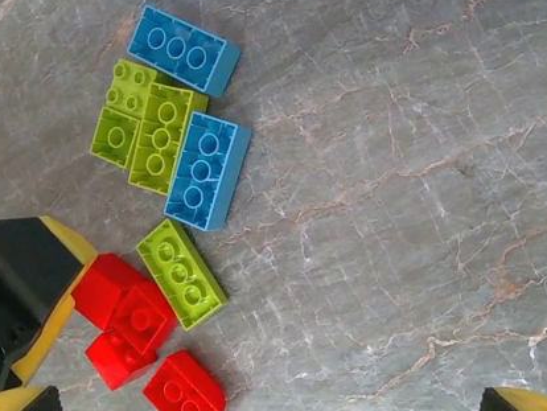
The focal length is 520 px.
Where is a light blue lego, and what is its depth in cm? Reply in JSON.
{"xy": [216, 144], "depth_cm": 30.7}
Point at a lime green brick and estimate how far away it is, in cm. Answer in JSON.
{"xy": [116, 134], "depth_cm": 33.0}
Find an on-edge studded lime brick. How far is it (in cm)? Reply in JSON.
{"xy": [177, 267], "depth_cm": 32.5}
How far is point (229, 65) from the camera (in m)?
0.303
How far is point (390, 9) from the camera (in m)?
0.276
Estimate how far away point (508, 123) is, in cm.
25.4
